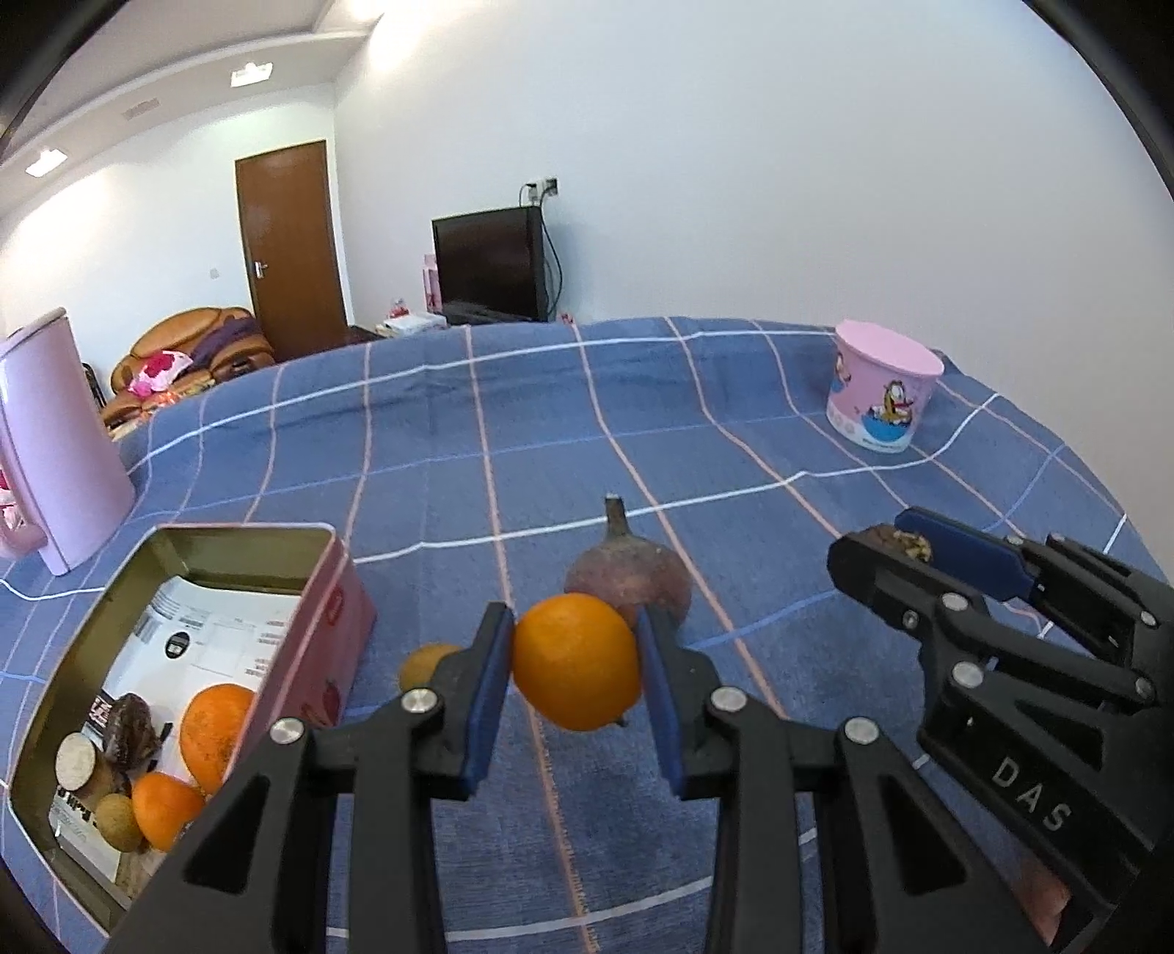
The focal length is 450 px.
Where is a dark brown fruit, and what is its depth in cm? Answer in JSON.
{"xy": [629, 571], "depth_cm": 15.6}
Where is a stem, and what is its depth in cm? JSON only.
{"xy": [613, 505], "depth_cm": 17.2}
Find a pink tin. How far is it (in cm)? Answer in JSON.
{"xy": [886, 376], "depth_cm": 26.9}
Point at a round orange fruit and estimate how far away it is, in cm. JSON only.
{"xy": [577, 660], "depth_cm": 10.7}
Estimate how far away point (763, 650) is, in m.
0.169
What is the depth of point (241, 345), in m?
2.363
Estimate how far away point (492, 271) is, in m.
1.571
